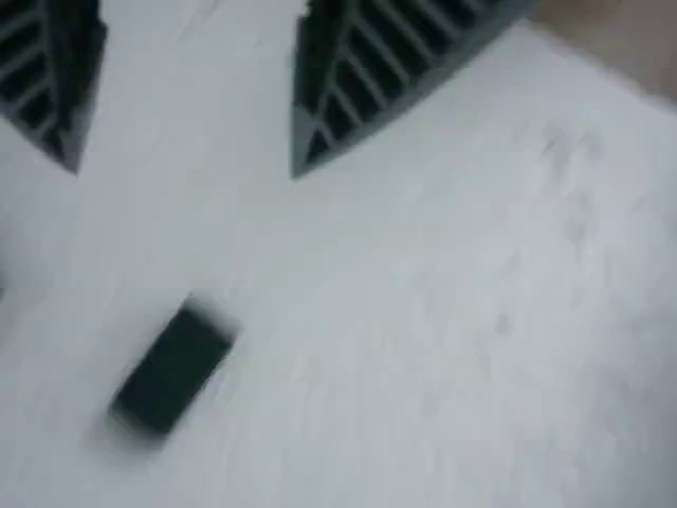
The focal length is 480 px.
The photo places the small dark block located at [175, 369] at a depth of 27.2 cm.
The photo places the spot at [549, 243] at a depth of 26.8 cm.
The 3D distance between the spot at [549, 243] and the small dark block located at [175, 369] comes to 22.3 cm.
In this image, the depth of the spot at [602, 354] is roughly 27.3 cm.
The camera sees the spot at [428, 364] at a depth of 27.9 cm.
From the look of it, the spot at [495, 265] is 27.1 cm from the camera.
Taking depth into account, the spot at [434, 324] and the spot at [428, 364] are 2.4 cm apart.
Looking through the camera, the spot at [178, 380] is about 27.2 cm away.
